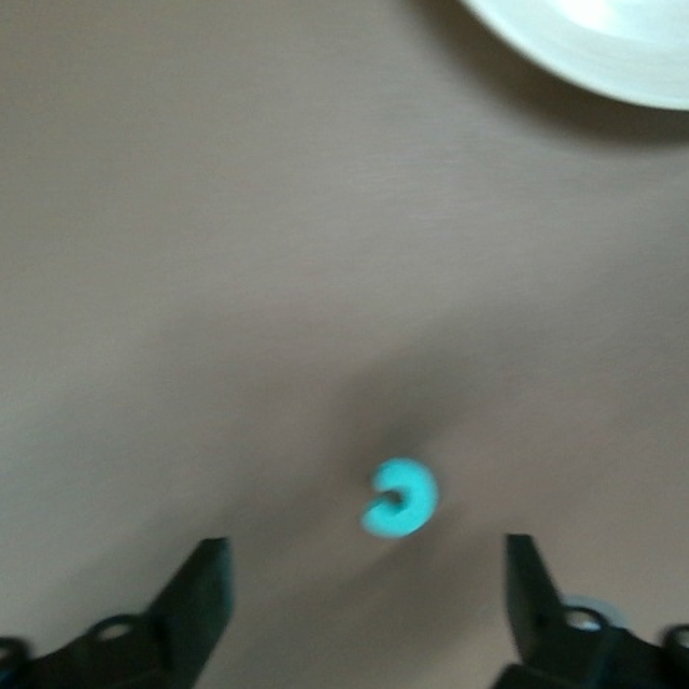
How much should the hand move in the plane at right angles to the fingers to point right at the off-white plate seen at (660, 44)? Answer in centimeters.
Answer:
Slide 10.3 cm right and 16.6 cm up.
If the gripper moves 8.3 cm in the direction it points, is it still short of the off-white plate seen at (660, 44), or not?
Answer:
No
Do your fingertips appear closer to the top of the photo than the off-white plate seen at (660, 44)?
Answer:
No.
